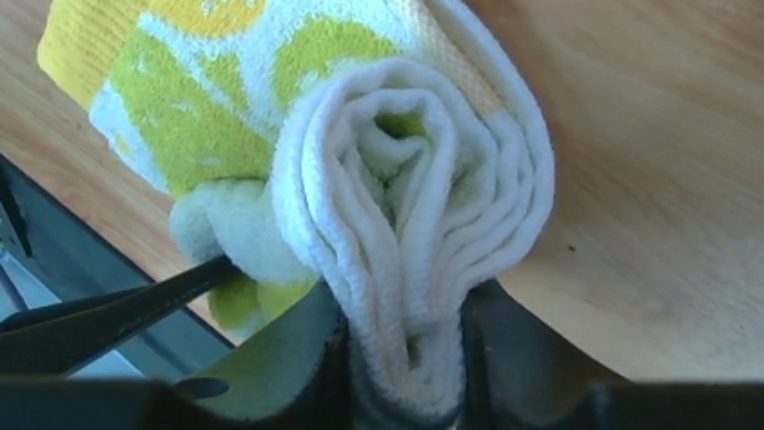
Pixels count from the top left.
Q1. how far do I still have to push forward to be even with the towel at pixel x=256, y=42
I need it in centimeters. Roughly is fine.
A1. 2

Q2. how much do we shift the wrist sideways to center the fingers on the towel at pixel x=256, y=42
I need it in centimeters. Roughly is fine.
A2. 3 to the left

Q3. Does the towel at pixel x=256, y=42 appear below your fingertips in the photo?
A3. no

